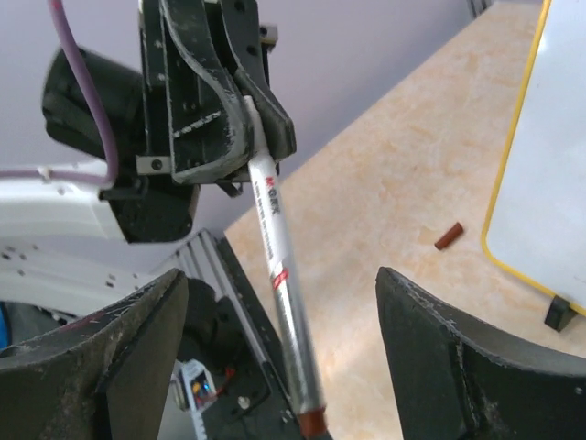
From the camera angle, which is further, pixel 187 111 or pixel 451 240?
pixel 451 240

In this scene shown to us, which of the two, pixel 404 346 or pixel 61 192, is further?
pixel 61 192

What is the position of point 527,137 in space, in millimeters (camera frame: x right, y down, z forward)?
(215, -75, 360)

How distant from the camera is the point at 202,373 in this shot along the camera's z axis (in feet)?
1.875

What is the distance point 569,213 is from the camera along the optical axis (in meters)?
0.344

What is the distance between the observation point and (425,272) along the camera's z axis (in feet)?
1.612

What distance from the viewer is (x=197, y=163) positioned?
0.622 feet

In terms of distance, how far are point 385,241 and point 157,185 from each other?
34.7 centimetres

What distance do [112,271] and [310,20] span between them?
1.755 feet

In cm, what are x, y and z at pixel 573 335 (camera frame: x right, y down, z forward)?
(26.4, 10.9, 36.8)

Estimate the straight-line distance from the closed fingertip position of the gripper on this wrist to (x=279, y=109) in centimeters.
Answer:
6.6

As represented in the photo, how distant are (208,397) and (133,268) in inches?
14.00

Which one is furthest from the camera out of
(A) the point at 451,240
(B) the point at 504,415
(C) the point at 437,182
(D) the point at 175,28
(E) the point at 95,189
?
(C) the point at 437,182

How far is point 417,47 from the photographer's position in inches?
31.70

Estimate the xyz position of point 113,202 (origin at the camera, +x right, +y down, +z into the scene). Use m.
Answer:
(-0.143, -0.014, 0.313)

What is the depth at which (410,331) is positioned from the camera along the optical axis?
109 mm

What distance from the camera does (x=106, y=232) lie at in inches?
13.13

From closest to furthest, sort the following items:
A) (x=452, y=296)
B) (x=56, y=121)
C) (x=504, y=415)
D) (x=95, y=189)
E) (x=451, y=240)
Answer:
(x=504, y=415), (x=56, y=121), (x=95, y=189), (x=452, y=296), (x=451, y=240)

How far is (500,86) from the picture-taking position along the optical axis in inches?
24.52

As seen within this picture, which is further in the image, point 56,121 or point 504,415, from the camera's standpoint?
point 56,121

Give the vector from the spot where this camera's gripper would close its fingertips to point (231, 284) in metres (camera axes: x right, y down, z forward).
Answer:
(-0.100, 0.087, 0.519)

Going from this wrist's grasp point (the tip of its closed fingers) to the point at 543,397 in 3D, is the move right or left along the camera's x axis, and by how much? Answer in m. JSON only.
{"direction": "right", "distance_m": 0.038}

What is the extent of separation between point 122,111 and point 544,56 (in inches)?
13.48

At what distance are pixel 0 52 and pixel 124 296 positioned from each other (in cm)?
40.6

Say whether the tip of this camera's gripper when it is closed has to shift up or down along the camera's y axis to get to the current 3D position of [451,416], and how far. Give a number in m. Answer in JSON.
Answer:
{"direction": "down", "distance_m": 0.019}

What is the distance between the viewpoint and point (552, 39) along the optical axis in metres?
0.324

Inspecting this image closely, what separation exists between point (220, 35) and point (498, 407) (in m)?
0.211
